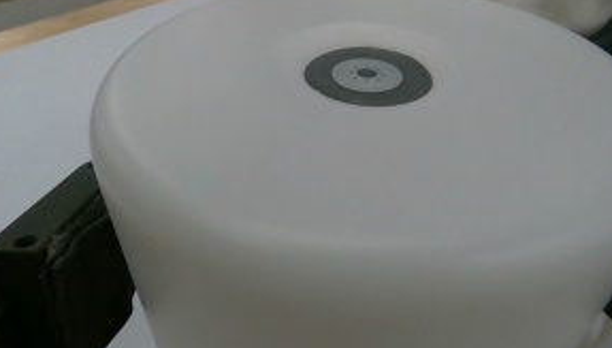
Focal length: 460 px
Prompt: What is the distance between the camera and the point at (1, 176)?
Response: 0.234 meters

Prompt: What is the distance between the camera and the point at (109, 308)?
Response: 0.079 meters

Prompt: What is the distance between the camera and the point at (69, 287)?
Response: 0.069 meters

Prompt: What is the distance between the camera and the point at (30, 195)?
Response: 0.224 meters

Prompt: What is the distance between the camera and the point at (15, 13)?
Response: 1.409 meters

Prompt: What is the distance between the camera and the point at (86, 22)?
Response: 0.425 meters

